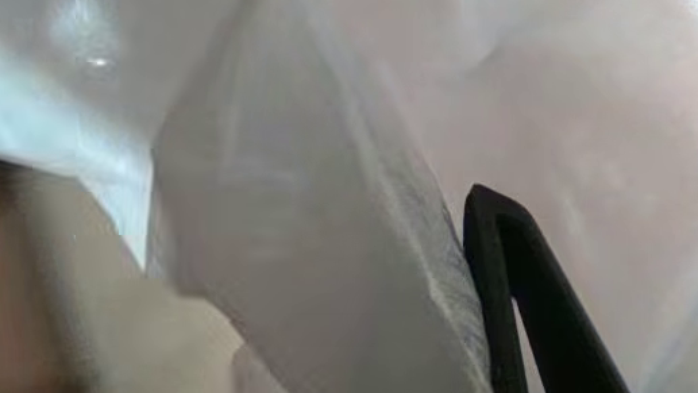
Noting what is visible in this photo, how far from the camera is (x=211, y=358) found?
28.98 inches

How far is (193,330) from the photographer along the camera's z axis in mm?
729

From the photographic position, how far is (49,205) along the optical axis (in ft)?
2.240

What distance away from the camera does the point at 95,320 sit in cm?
72.1

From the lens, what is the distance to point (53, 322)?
69.2 centimetres

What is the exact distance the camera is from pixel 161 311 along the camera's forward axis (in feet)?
2.377
